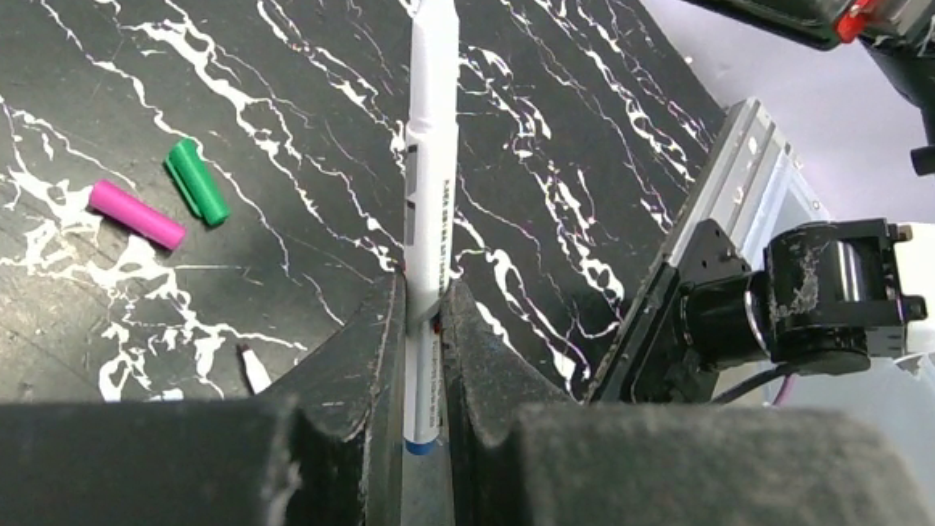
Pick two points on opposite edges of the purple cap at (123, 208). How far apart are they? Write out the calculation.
True size ≈ 4.1 cm
Edge pixels: (92, 189), (178, 242)
Size in pixels = √((178 - 92)² + (242 - 189)²) = 101 px
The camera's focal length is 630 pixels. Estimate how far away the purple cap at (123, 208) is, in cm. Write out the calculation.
Depth = focal length × true size / size in pixels = 630 × 4.1 / 101 = 25.6 cm
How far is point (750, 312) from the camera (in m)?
0.417
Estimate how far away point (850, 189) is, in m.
0.649
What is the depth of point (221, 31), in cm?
33.4
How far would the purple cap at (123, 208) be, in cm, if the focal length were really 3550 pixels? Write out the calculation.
Depth = focal length × true size / size in pixels = 3550 × 4.1 / 101 = 144.1 cm
